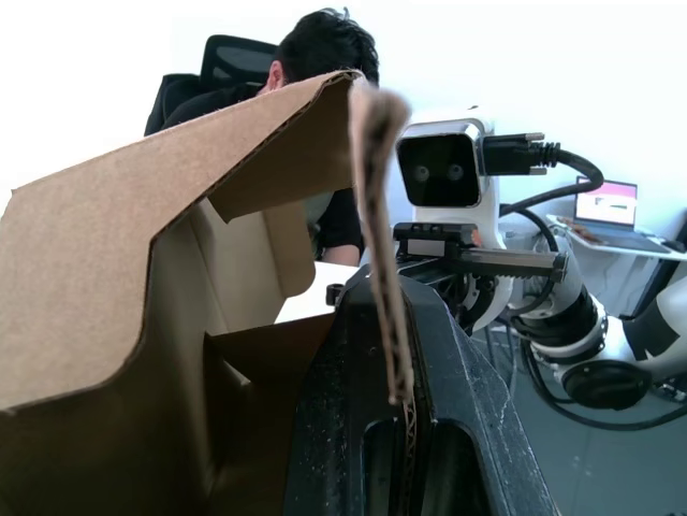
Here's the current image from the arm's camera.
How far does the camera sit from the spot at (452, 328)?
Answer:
7.1 cm
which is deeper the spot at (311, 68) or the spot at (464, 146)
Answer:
the spot at (311, 68)
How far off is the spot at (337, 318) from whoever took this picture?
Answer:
7.6 cm
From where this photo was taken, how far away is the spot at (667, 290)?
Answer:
32.9 cm
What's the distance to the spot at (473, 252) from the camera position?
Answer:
20.4 cm
